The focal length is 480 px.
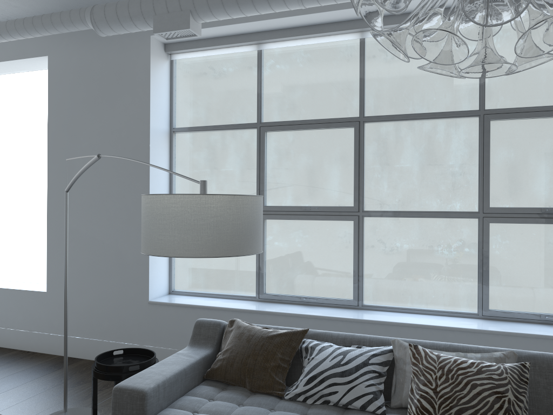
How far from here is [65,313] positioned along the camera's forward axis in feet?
10.6

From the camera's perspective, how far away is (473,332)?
3.32 metres

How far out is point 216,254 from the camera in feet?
5.01

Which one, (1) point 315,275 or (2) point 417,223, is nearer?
(1) point 315,275

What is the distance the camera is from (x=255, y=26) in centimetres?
400

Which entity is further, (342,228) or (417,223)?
(417,223)

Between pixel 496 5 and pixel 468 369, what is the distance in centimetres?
194

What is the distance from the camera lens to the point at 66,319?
10.6 ft

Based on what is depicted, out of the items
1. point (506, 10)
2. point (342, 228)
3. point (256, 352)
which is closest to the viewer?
point (506, 10)

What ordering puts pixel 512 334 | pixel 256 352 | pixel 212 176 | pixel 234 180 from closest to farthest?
pixel 256 352 → pixel 512 334 → pixel 212 176 → pixel 234 180

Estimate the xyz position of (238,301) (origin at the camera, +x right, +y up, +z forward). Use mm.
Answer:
(-329, -826, 4200)

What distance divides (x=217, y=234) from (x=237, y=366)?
1.45 meters

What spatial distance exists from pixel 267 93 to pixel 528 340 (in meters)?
16.2

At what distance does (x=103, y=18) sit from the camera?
11.6ft

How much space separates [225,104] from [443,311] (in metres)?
14.6

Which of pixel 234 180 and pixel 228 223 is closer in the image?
pixel 228 223

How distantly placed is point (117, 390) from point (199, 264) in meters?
13.4

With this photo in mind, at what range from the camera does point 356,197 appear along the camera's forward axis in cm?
393

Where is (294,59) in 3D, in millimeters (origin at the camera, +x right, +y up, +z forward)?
(682, 5763, 18617)

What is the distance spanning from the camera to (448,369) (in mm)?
2277

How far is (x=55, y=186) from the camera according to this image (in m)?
4.59

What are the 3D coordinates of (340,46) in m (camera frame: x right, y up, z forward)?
(2.58, 6.48, 19.33)

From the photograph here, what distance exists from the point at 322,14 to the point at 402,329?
2472mm
